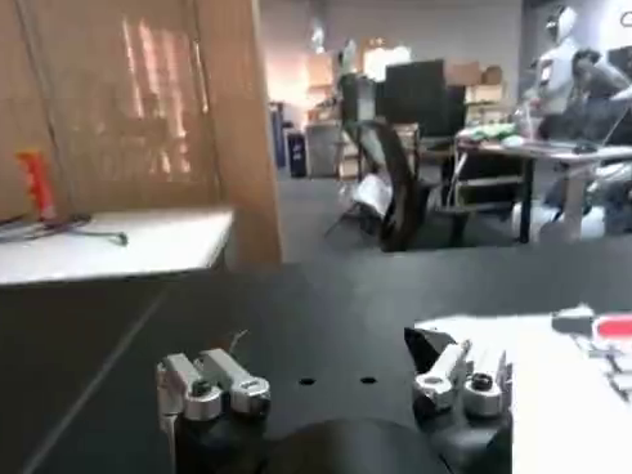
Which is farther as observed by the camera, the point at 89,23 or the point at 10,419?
the point at 89,23

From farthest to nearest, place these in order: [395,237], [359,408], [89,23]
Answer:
[395,237], [89,23], [359,408]

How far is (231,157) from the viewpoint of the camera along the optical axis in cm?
136.0

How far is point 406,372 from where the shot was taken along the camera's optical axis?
416 millimetres

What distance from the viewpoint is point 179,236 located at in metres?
1.03

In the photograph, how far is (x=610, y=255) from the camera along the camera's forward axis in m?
0.62

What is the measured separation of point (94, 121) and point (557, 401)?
1.52m

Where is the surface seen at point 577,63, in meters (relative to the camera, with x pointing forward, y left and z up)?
(2.672, -1.638, 1.085)

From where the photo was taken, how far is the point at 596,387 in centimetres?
36.4

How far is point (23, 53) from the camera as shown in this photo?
1.34 metres

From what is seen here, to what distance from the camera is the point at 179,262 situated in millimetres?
839

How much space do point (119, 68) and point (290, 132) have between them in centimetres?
525.8

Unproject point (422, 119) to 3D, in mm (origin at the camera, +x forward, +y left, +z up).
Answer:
(2685, -672, 742)

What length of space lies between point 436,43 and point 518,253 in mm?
6280

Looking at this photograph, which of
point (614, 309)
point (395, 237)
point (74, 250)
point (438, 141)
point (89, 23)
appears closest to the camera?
point (614, 309)

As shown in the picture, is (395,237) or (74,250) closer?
(74,250)

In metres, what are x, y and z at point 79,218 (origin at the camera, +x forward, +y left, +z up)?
(1.329, 0.753, 0.059)

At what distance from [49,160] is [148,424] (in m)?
1.39

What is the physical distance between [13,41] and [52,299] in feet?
3.63

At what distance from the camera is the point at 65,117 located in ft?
4.62

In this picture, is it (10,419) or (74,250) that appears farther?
(74,250)

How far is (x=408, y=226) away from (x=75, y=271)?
1.37m

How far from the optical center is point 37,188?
135.2 cm
